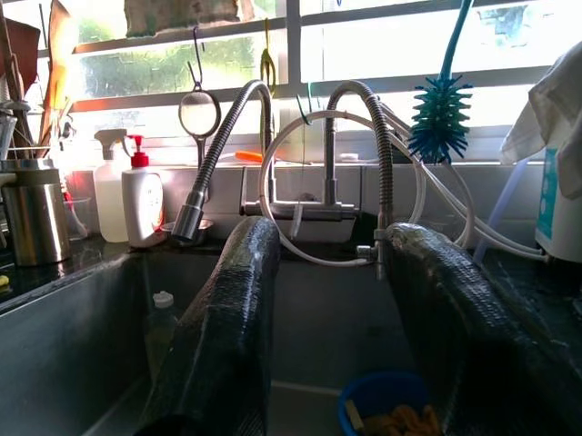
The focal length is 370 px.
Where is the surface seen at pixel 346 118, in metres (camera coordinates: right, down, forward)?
(0.078, -0.139, 0.518)

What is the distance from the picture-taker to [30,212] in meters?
0.524

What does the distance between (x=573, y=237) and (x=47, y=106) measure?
808mm

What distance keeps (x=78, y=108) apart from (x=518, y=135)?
2.488 ft

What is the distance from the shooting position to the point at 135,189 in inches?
23.59

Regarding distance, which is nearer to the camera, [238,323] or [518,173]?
[238,323]

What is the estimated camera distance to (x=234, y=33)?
0.594 meters

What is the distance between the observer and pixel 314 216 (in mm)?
541

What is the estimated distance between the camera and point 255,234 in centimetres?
9.0

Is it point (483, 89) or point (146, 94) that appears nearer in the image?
point (483, 89)

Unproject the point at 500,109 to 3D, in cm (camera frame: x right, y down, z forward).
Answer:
(29.9, -15.3, 51.8)

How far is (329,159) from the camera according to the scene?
0.529 metres

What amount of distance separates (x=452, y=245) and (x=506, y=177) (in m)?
0.484

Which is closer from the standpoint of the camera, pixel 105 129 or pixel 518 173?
pixel 518 173

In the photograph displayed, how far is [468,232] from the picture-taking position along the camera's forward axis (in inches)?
14.46

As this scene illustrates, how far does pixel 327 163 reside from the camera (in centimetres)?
53.1

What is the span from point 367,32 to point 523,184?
31.7 centimetres

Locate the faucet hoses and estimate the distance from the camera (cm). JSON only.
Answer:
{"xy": [331, 173], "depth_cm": 53.4}
